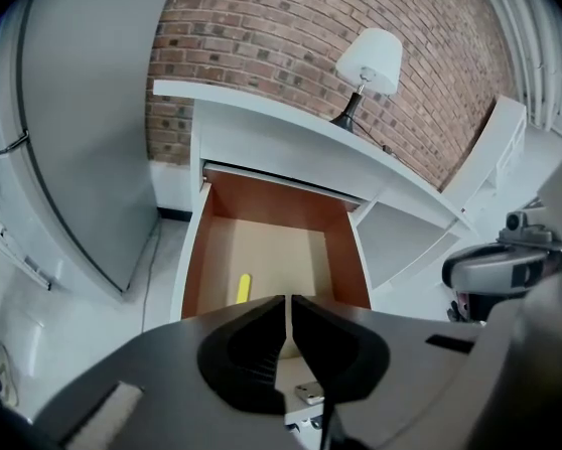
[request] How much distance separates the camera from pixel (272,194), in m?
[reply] 0.262 m
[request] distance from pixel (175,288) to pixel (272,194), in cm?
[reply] 19.9 cm
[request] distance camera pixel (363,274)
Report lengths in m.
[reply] 0.248 m
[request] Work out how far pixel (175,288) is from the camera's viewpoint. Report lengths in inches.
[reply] 5.9 in
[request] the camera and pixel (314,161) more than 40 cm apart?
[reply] no
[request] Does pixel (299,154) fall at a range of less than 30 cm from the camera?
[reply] yes
